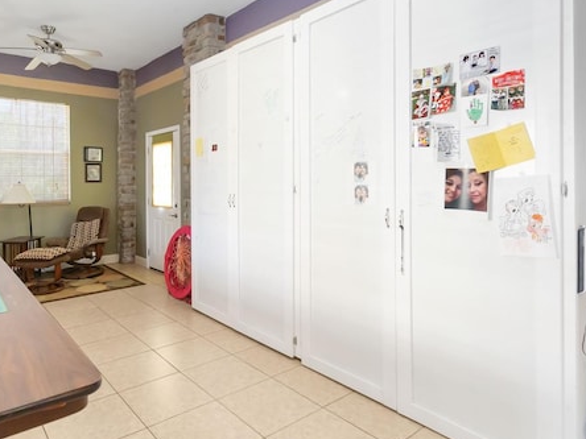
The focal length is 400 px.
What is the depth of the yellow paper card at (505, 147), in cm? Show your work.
Edge pixels: (471, 158), (531, 139)
Actual size: about 28.0 cm
Size in pixels = sqrt((531 - 471)^2 + (158 - 139)^2) = 63 px
Distance from the camera = focal length * actual size / size in pixels = 400 * 28.0 / 63 = 177.8 cm
